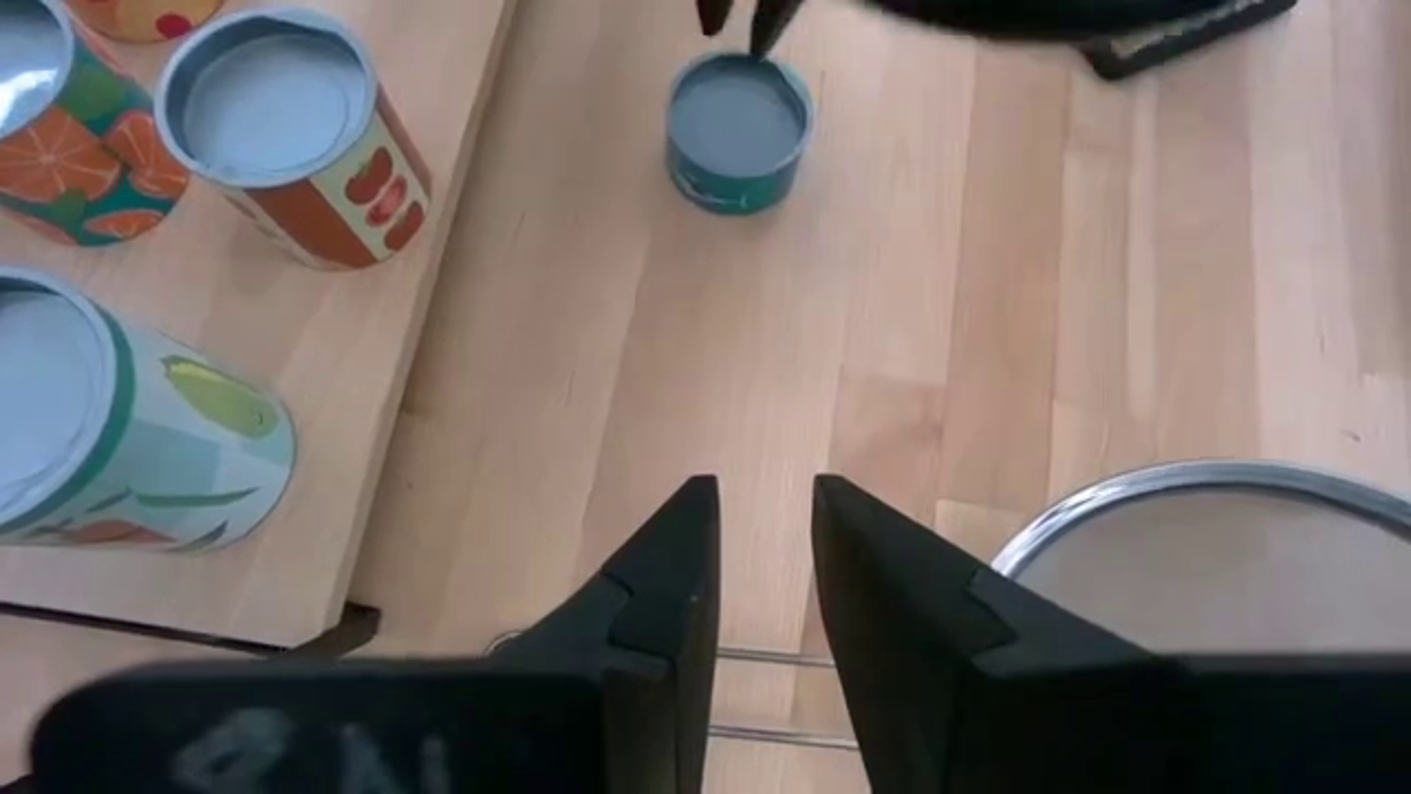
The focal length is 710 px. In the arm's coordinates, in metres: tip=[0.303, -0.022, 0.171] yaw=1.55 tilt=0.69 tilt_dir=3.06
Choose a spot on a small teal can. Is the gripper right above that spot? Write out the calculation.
Small teal can: pixel (741, 102)
Spot straight below the gripper: (705, 591)
Error right in the image: about 0.013 m
Error up in the image: about 0.203 m
Image right, in the arm's axes = (cos(yaw), sin(yaw)) = (cos(1.55), sin(1.55)) = (0.021, 1.000)
Image up, in the arm's axes = (-sin(yaw), cos(yaw)) = (-1.000, 0.021)
Move = error right * image right + error up * image up = 0.013 * (0.021, 1.000) + 0.203 * (-1.000, 0.021) = (-0.203, 0.017) m
New position = tip + move = (0.303, -0.022) + (-0.203, 0.017) = (0.100, -0.005) m
Length of the move = sqrt((-0.203)^2 + 0.017^2) = 0.204 m
Lined up (within 0.02 m)? 0.204 >= 0.02, so no
